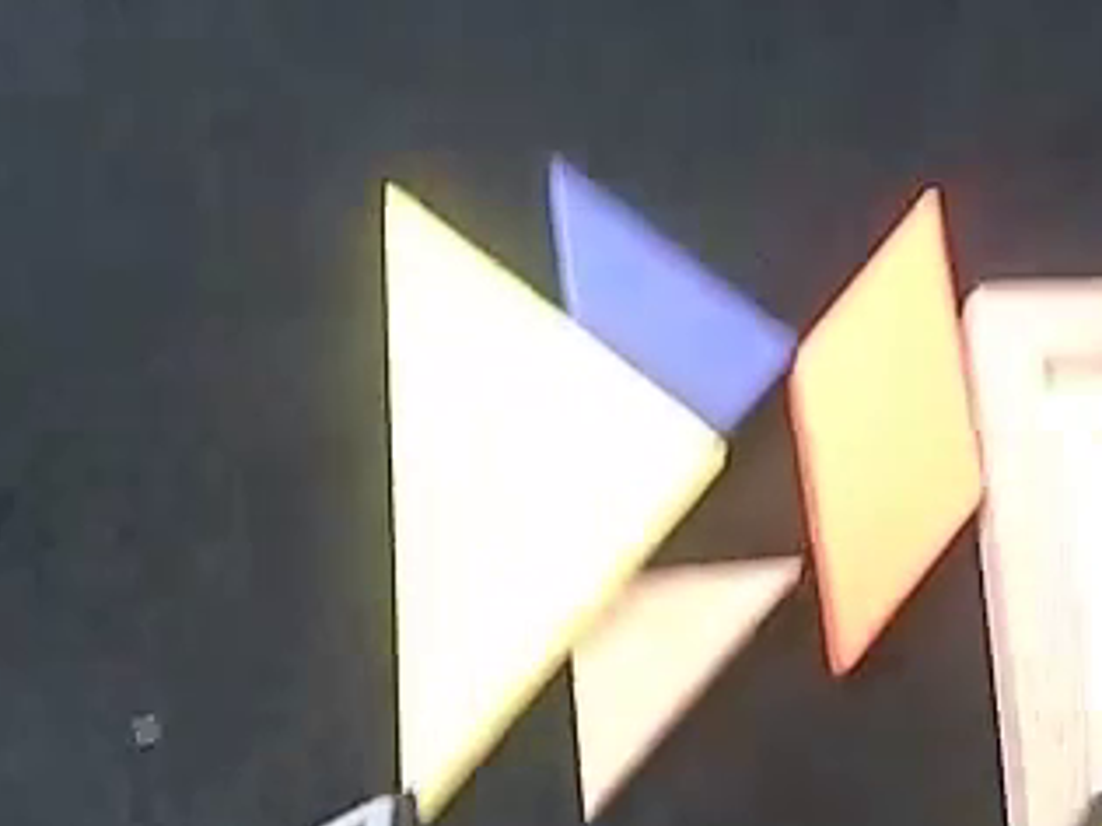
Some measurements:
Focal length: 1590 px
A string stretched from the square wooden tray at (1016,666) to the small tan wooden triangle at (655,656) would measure five centimetres.
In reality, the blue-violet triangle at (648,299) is two centimetres wide.
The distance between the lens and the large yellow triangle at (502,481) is twenty-three centimetres.
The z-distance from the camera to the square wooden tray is twenty-three centimetres.
